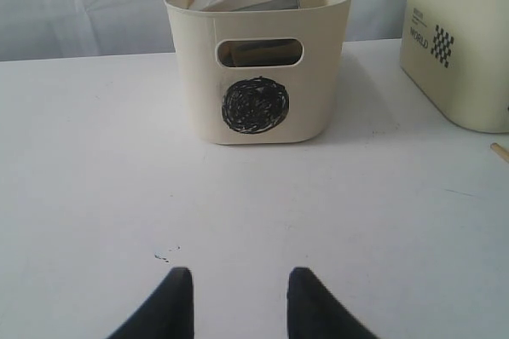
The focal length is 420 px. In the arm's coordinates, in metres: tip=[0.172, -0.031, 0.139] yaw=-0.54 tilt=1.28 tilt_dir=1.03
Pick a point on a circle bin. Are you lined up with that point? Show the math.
Circle bin: pixel (255, 105)
Spot straight below the gripper: below the picture
Gap right in the picture ≈ 0.016 m
Gap up in the picture ≈ 0.304 m
Picture right, in the arm's axes = (cos(yaw), sin(yaw)) = (cos(-0.54), sin(-0.54)) = (0.858, -0.514)
Picture up, in the arm's axes = (-sin(yaw), cos(yaw)) = (0.514, 0.858)
Move = gap right × picture right + gap up × picture up = 0.016 × (0.858, -0.514) + 0.304 × (0.514, 0.858) = (0.170, 0.253) m
New position = tip + move = (0.172, -0.031) + (0.170, 0.253) = (0.342, 0.222) m
Distance to move = √(0.170² + 0.253²) = 0.305 m
Lined up (within 0.02 m)? 0.305 ≥ 0.02, so no
